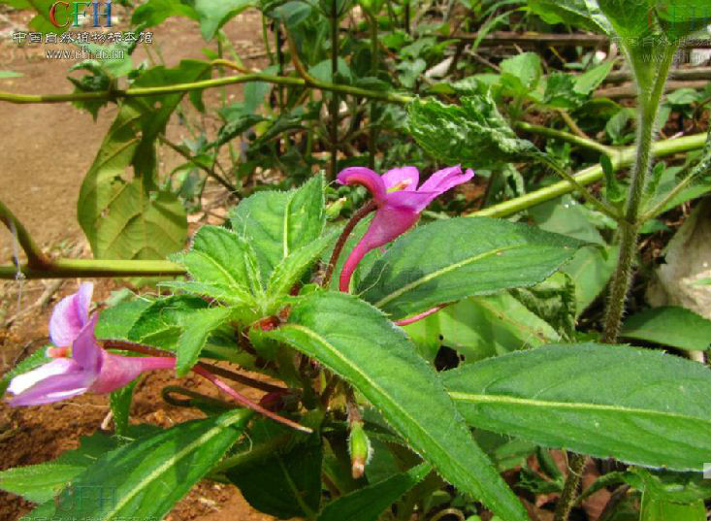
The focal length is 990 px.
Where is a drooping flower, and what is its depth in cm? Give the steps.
Position in the image: (80, 362)
Edge pixels: (8, 387), (173, 358)
Apparent span = sqrt((173 - 8)^2 + (387 - 358)^2) = 168 px
Real span: about 4.6 cm
Depth = focal length * real span / apparent span = 990 * 4.6 / 168 = 27.1 cm
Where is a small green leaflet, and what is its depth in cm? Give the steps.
Position in the image: (461, 264)
Edge pixels: (358, 285), (579, 241)
Apparent span = sqrt((579 - 358)^2 + (285 - 241)^2) = 225 px
Real span: about 7.9 cm
Depth = focal length * real span / apparent span = 990 * 7.9 / 225 = 34.8 cm
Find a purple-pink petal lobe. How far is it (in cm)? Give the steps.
Position in the image: (71, 315)
Edge pixels: (54, 344), (89, 282)
Apparent span = sqrt((89 - 54)^2 + (344 - 282)^2) = 71 px
Real span: about 2.0 cm
Depth = focal length * real span / apparent span = 990 * 2.0 / 71 = 27.9 cm
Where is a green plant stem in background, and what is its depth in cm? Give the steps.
Position in the image: (634, 192)
Edge pixels: (611, 341), (663, 49)
Apparent span = sqrt((663 - 611)^2 + (341 - 49)^2) = 297 px
Real span: about 10.8 cm
Depth = focal length * real span / apparent span = 990 * 10.8 / 297 = 36.0 cm
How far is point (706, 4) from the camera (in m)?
0.297
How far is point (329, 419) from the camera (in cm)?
33.7
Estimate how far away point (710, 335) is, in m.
0.478
